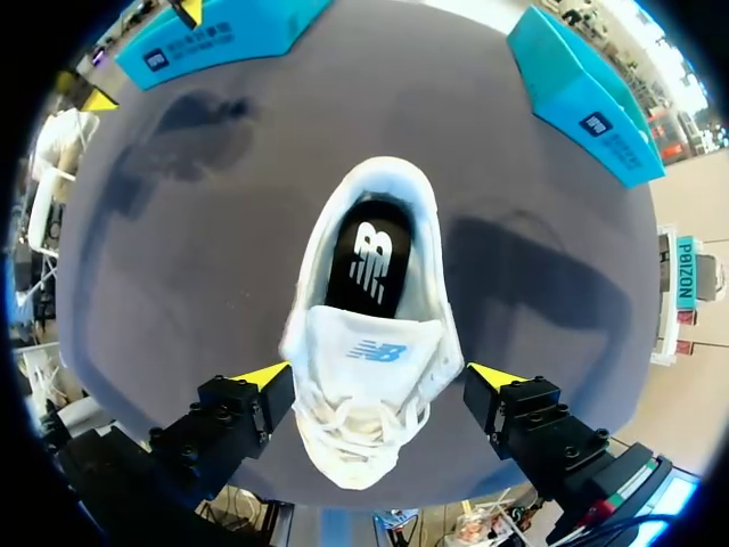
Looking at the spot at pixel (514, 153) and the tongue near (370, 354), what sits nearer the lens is the tongue near (370, 354).
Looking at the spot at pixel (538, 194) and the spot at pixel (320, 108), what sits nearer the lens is the spot at pixel (320, 108).
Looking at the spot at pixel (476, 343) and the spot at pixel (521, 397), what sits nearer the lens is the spot at pixel (521, 397).
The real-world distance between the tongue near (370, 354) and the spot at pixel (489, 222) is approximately 205 millimeters.
